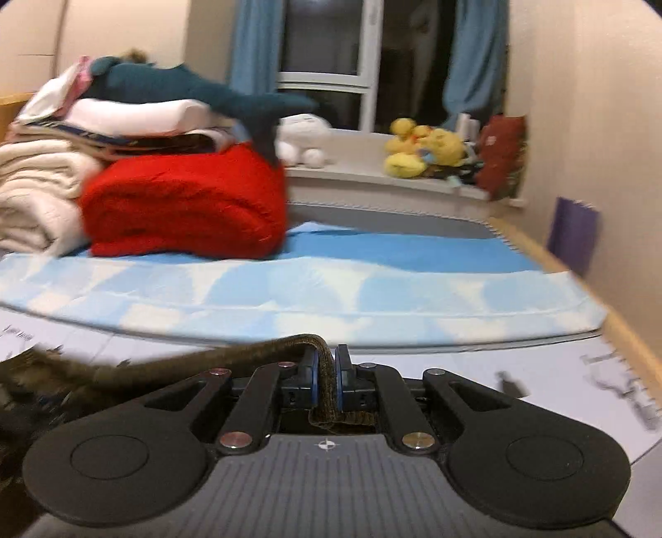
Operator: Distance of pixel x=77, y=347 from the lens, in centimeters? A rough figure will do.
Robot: 41
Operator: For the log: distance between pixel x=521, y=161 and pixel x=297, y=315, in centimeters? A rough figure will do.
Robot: 114
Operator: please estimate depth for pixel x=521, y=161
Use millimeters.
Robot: 1045
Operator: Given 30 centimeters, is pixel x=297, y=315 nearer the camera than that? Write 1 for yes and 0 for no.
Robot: 0
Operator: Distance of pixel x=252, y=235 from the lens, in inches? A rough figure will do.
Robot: 27
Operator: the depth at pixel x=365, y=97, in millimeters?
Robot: 1725
